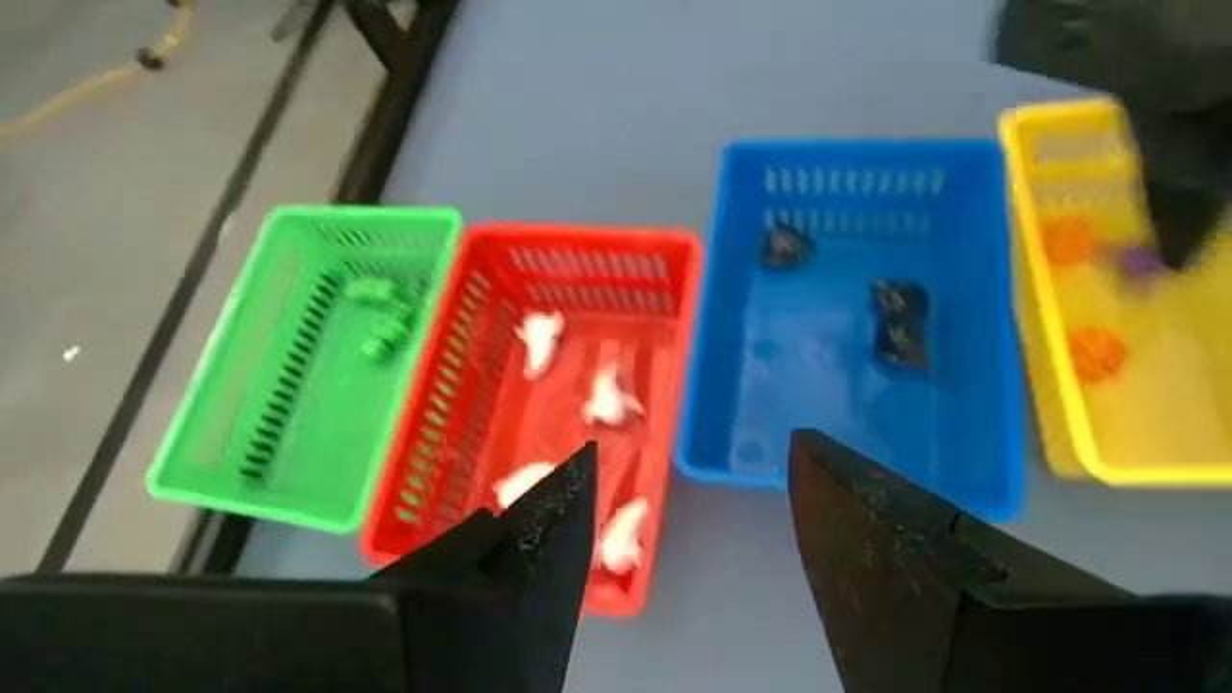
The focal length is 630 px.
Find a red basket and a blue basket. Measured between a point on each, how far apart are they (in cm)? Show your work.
Red basket: pixel (561, 407), depth ≈ 30.1 cm
Blue basket: pixel (867, 366), depth ≈ 27.8 cm
Gap across the image ≈ 14.0 cm
Depth gap = 30.1 − 27.8 = 2.3 cm
Straight-line distance = √(gap across the image² + depth gap²) = √(14.0² + 2.3²) = 14.2 cm
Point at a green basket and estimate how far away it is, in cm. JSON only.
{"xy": [310, 366], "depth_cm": 33.9}
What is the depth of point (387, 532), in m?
0.245
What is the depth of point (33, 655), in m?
0.036
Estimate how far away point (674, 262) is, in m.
0.274
